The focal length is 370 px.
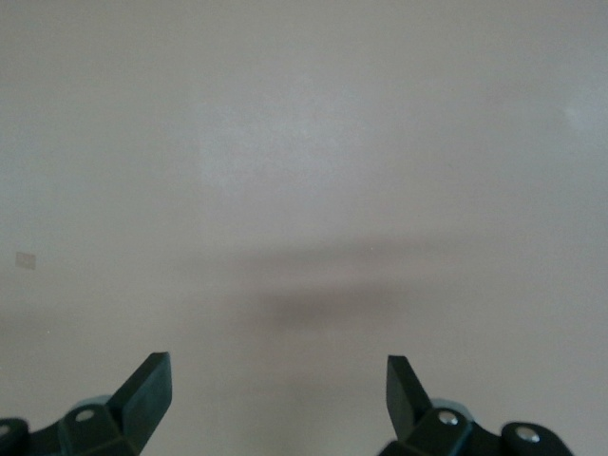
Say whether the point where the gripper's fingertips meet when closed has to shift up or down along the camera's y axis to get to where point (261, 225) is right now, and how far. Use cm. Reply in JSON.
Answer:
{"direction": "up", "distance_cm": 6.6}

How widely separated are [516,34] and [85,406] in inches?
25.44

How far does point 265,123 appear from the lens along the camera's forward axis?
534mm

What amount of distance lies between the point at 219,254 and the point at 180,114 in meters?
0.212

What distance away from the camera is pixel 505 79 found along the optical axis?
1.739 ft

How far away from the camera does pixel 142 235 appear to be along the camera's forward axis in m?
0.551

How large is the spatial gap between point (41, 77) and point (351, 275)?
1.761 ft

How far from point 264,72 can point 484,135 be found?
1.099ft

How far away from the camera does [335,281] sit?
56.0 cm

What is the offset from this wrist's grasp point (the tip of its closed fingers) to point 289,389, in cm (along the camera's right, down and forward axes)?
(-1.6, 19.3, 41.5)

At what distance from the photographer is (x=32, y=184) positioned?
1.777 ft

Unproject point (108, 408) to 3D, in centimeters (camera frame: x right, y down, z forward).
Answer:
(-6.1, 5.5, 11.2)

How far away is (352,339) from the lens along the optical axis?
570 mm

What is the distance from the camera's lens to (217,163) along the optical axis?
0.540 m

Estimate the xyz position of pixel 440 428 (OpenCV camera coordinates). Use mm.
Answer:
(37, 54, 99)

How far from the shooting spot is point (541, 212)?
1.811 ft

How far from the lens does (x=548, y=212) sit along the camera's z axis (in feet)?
1.811

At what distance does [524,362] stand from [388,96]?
0.465 meters

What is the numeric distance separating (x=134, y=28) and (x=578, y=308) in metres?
0.786

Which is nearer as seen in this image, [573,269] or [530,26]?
[530,26]

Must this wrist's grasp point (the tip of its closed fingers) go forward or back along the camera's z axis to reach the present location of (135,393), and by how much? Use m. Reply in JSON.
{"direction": "back", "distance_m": 0.045}

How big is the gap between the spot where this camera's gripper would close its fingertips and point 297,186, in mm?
400

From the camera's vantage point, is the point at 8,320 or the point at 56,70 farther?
the point at 8,320

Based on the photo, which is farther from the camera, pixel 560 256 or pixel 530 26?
pixel 560 256

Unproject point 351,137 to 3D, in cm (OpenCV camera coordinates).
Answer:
(6.7, -13.5, 53.8)
